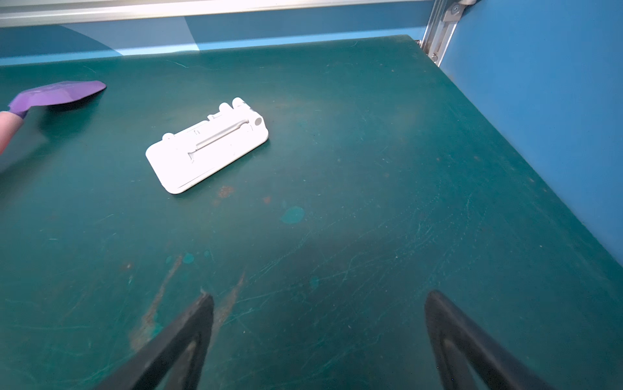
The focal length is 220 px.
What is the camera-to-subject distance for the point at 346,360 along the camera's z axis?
13.1 centimetres

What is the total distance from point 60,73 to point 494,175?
577 mm

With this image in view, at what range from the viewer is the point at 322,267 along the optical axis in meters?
0.16

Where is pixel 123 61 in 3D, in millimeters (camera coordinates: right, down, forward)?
(-301, -175, 343)

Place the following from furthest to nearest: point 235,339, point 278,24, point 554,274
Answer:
point 278,24 > point 554,274 > point 235,339

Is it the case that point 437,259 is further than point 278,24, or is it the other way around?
point 278,24

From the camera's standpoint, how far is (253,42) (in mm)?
364

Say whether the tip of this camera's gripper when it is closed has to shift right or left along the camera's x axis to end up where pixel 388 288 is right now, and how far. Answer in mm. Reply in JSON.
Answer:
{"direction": "right", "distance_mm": 53}

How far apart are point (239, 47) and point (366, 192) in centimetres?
32.3

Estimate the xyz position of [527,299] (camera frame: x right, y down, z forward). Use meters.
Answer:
(0.146, 0.076, 0.149)

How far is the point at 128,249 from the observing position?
0.17 m

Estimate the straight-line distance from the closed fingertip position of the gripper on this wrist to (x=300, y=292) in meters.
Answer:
0.06

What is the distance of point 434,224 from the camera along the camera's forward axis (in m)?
0.18

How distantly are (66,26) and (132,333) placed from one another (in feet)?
1.41

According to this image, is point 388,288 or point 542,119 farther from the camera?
point 542,119

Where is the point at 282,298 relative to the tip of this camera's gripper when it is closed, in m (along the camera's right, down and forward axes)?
(-0.021, 0.025, 0.056)

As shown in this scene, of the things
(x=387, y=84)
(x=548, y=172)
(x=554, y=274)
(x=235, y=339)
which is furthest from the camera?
(x=387, y=84)

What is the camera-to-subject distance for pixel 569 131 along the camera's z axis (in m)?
0.21

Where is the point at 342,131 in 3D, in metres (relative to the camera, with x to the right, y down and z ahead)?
(0.032, -0.052, 0.247)

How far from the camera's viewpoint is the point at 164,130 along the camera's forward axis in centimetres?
25.0

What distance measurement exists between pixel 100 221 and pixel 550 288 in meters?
0.35

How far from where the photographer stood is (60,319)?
0.14 m

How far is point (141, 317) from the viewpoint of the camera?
0.472 ft

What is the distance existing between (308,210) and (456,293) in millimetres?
121

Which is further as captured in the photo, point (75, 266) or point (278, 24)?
point (278, 24)

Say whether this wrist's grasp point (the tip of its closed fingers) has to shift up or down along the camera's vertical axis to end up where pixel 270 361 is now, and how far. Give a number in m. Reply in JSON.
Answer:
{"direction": "down", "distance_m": 0.051}

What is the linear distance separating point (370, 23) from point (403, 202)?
31.4 centimetres
